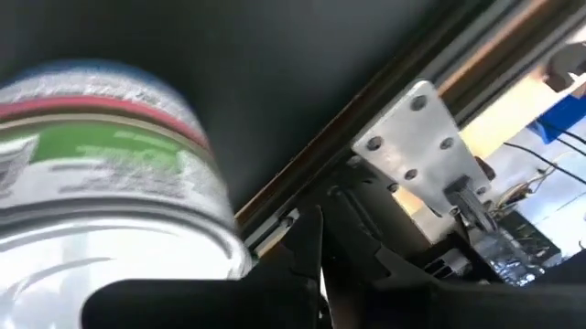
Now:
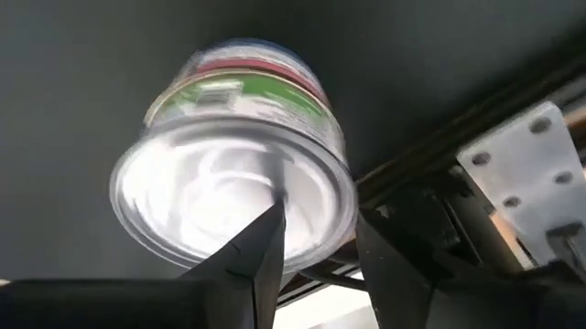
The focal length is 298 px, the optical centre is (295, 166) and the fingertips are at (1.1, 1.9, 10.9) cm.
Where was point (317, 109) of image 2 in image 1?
[167, 145]
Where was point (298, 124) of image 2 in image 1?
[130, 184]
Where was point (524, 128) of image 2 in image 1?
[404, 108]
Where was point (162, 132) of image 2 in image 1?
out of view
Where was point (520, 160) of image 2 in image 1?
[409, 136]
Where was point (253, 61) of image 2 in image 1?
[60, 99]
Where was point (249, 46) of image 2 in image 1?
[63, 73]
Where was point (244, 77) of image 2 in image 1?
[42, 129]
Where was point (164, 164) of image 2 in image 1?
out of view
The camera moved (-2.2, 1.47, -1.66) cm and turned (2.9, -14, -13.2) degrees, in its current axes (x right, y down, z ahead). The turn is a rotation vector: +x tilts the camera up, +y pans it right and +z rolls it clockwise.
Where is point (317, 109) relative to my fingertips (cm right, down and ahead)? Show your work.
Same point in image 1: (167, 145)
Lens distortion: small
Corrected for the turn = (167, 145) rotated by (-2.9, 14, 13.2) degrees = (252, 142)
Shift in x = 252 - 317 = -65 px
Pixels from centre = 252 - 295 = -43 px
Depth = (focal length * move right - pixels from centre * move ahead) / shift = (298 * (-2.2) - (-43) * (-1.66)) / (-65) = (-655.6 - 71.38) / (-65) = -726.98 / (-65) = 11.2 cm
Right of the camera = (x - centre x) * depth / focal length = (317 - 295) * 11.2 / 298 = 0.8 cm
Down from the camera = (y - centre y) * depth / focal length = (109 - 166) * 11.2 / 298 = -2.1 cm
From the fingertips = (right, down, depth) - fingertips = (0.8, -2.1, 11.2) - (1.1, 1.9, 10.9) = (-0.3, -4.0, 0.3) cm
Would the fingertips close on that exact spot? no
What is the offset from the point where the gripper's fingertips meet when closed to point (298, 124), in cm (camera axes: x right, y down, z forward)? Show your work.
Same point in image 1: (130, 184)
Lens distortion: small
Corrected for the turn = (130, 184) rotated by (-2.9, 14, 13.2) degrees = (213, 170)
Shift in x = 213 - 298 = -85 px
Pixels from centre = 213 - 295 = -82 px
Depth = (focal length * move right - pixels from centre * move ahead) / shift = (298 * (-2.2) - (-82) * (-1.66)) / (-85) = (-655.6 - 136.12) / (-85) = -791.72 / (-85) = 9.3 cm
Right of the camera = (x - centre x) * depth / focal length = (298 - 295) * 9.3 / 298 = 0.1 cm
Down from the camera = (y - centre y) * depth / focal length = (124 - 166) * 9.3 / 298 = -1.3 cm
From the fingertips = (right, down, depth) - fingertips = (0.1, -1.3, 9.3) - (1.1, 1.9, 10.9) = (-1.0, -3.2, -1.6) cm
Would the fingertips close on that exact spot? no
